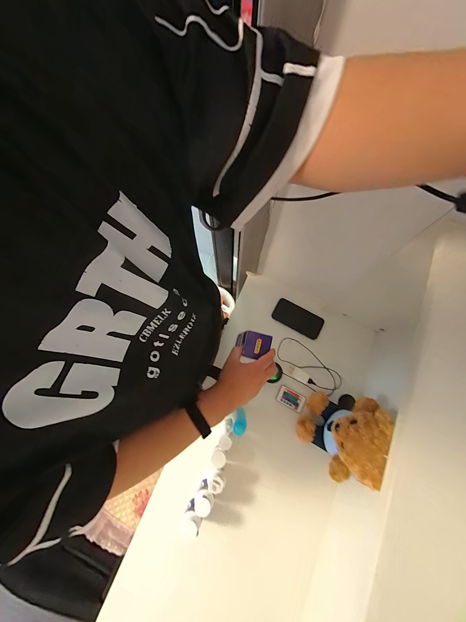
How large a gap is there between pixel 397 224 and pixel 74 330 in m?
0.515

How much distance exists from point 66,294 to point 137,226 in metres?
0.089

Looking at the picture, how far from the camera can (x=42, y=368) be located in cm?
20.6

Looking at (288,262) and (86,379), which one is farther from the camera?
(288,262)

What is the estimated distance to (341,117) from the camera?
20.7 cm

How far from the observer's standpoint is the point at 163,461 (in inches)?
15.05

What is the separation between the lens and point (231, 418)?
69.5cm

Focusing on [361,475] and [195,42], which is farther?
[361,475]

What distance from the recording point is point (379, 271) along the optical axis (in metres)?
0.556

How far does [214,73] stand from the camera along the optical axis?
0.203m

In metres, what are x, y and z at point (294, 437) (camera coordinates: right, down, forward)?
(0.182, 0.371, 0.691)

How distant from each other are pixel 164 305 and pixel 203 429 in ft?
0.912

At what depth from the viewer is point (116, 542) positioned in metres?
0.900

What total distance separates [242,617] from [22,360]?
0.992 metres

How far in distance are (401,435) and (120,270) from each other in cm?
69.7

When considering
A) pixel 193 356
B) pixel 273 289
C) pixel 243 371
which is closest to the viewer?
pixel 193 356

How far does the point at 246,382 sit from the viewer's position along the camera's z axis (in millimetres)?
470

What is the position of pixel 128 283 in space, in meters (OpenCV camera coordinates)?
(-0.105, -0.028, 0.235)

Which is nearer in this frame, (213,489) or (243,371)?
(243,371)

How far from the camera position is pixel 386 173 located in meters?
0.222

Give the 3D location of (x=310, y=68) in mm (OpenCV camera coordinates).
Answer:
(64, -200, 193)

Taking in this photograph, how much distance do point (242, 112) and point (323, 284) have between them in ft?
1.869

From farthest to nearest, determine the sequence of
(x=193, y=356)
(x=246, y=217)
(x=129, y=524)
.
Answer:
(x=129, y=524)
(x=193, y=356)
(x=246, y=217)
